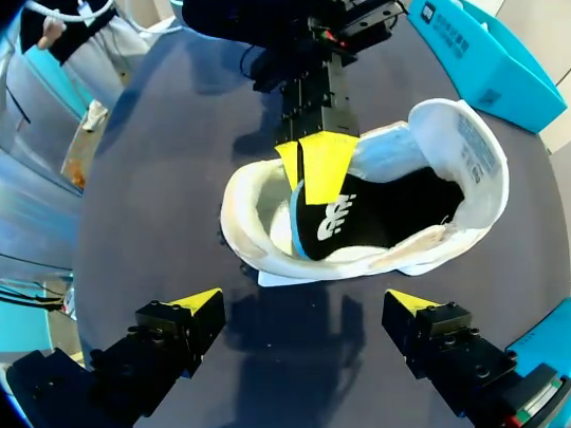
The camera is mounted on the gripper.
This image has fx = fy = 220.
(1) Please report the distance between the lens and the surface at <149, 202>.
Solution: Roughly 23.7 cm.
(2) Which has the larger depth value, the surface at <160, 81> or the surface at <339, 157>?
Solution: The surface at <160, 81> is the more distant one.
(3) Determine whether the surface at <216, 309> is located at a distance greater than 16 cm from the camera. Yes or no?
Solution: No
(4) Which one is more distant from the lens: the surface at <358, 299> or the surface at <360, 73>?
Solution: The surface at <360, 73>, I'd say.
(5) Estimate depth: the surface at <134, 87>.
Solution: Around 30.4 cm.
